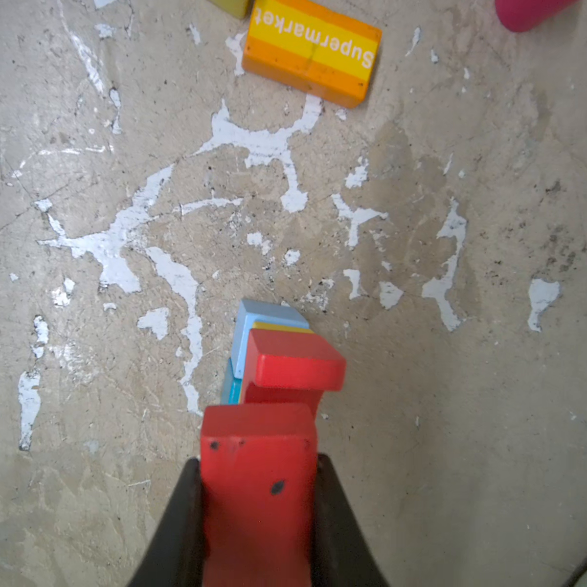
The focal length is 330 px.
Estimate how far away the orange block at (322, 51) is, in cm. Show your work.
Physical size: about 5.9 cm
Edges: (248, 24), (373, 71)
Apparent size = sqrt((373 - 248)^2 + (71 - 24)^2) = 134 px
Depth = focal length * physical size / apparent size = 330 * 5.9 / 134 = 14.5 cm
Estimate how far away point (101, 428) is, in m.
0.177
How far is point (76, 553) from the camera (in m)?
0.188
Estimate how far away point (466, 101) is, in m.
0.172
